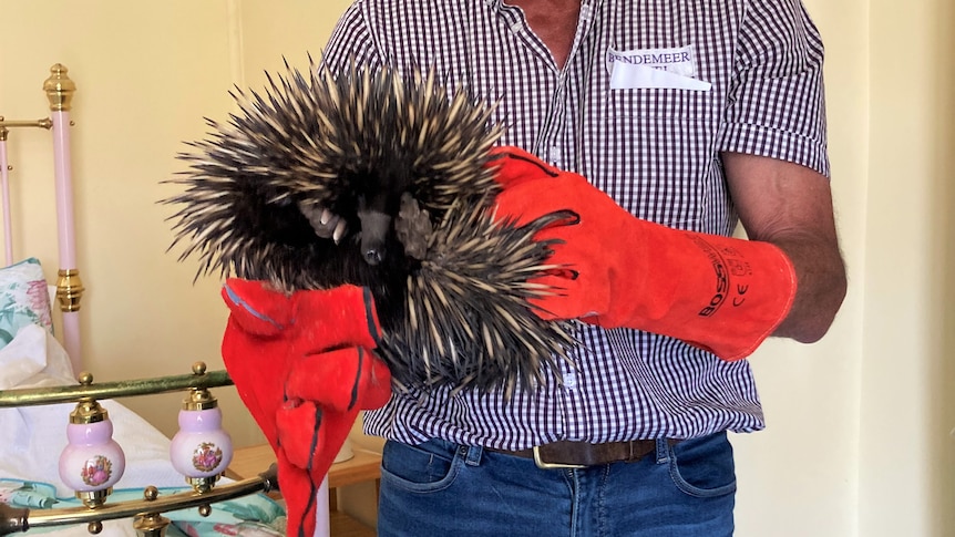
pixel <290, 181> ↔ the name badge seen at <655, 69> distance: 0.5 metres
the name badge depth: 1.4 metres
the floral ceramic knob seen at <91, 452> distance to camera: 1.6 metres
farther one between the echidna and the leather belt: the leather belt
